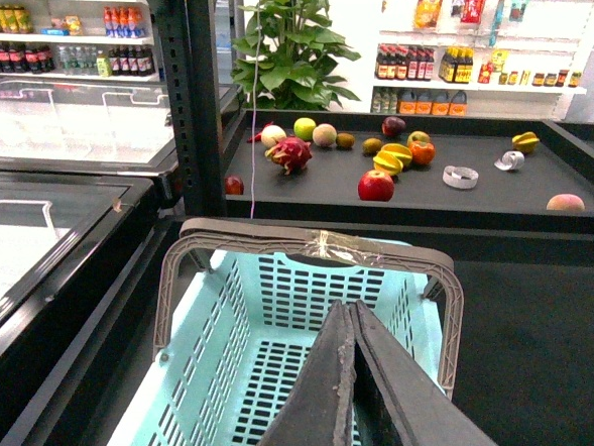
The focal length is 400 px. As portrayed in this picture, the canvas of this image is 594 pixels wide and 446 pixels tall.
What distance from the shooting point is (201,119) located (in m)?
0.807

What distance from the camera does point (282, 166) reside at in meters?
1.305

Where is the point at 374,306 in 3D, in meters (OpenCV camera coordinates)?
(0.124, 0.132, 0.635)

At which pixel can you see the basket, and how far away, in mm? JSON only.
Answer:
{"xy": [274, 290], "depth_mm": 647}

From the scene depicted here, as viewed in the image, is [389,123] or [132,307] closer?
[132,307]

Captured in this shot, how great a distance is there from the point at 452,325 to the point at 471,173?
1001 millimetres

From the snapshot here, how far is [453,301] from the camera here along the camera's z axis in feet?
1.218

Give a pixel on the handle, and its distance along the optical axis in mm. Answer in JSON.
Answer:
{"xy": [314, 243], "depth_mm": 370}

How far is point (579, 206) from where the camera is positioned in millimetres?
1027

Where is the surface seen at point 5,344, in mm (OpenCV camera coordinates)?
(-332, 138, 456)

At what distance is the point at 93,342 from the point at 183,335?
0.788ft

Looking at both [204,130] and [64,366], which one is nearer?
[64,366]

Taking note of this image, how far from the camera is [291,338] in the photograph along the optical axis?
2.215 ft

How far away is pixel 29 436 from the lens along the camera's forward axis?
45.5 cm

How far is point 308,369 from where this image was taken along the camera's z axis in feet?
0.238

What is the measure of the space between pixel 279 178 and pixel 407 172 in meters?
0.423

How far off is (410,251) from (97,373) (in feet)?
1.547

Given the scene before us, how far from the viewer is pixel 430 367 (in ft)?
1.317

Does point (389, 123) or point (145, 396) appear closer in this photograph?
point (145, 396)
